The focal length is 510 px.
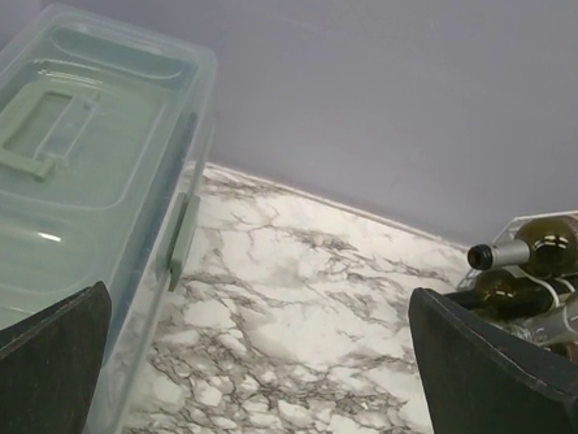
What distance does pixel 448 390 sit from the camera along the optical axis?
11.6cm

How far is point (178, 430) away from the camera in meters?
0.482

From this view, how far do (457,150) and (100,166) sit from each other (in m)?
0.485

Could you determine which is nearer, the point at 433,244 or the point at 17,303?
the point at 17,303

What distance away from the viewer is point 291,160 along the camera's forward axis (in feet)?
2.464

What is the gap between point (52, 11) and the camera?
0.534 m

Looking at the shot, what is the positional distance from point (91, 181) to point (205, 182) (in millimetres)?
345

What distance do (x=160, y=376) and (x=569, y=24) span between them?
0.587m

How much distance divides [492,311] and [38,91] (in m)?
0.554

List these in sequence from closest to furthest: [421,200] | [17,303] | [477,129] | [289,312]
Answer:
[17,303], [289,312], [477,129], [421,200]

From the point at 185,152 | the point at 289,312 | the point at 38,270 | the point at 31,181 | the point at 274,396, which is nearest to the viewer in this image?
the point at 38,270

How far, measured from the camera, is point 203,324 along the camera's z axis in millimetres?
571

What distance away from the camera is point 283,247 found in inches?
27.05

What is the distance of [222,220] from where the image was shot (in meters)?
0.689

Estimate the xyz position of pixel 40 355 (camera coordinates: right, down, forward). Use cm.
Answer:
(-5.3, 2.9, 10.6)

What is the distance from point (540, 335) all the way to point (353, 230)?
289mm

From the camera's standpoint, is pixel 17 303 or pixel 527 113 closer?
pixel 17 303

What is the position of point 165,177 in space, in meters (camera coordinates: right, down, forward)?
(-0.106, -0.034, 0.438)

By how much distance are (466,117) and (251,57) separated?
11.38 inches

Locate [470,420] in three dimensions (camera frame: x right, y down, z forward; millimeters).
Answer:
(37, 41, 102)

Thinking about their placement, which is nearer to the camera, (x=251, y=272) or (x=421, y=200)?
(x=251, y=272)

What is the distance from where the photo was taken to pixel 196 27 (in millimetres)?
638

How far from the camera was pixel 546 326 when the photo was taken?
0.527 m
